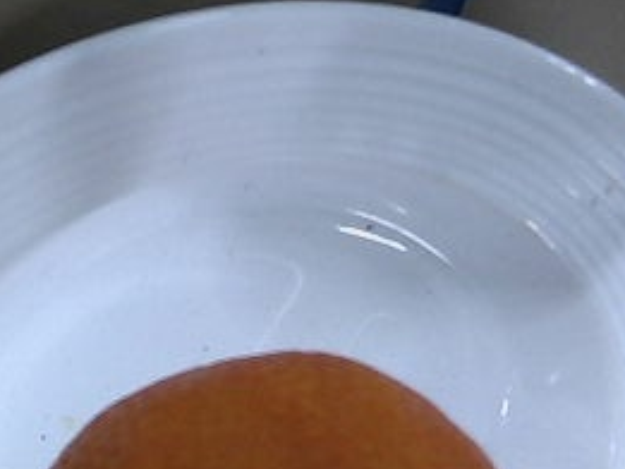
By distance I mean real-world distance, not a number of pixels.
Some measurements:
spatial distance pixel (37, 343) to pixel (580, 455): 125 mm
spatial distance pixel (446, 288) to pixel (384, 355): 22 mm
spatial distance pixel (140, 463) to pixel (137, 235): 73 mm
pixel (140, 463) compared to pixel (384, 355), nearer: Pixel (140, 463)
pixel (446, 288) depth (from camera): 241 mm
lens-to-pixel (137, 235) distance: 209 mm
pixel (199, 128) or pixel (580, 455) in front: Pixel (199, 128)
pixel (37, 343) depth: 219 mm
